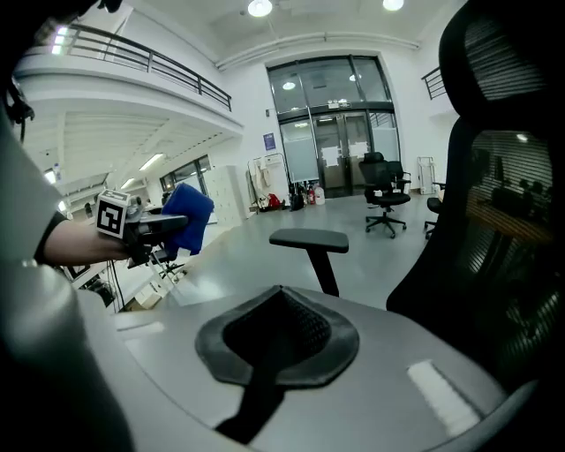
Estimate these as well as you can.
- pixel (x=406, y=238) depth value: 4.5 ft.
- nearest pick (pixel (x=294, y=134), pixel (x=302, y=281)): Pixel (x=302, y=281).
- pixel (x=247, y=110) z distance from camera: 10.1 ft.
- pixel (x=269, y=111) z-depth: 9.9 ft.
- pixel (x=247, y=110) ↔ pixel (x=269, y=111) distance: 2.2 ft.
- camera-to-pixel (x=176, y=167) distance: 13.8 ft.
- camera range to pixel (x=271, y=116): 10.1 ft.
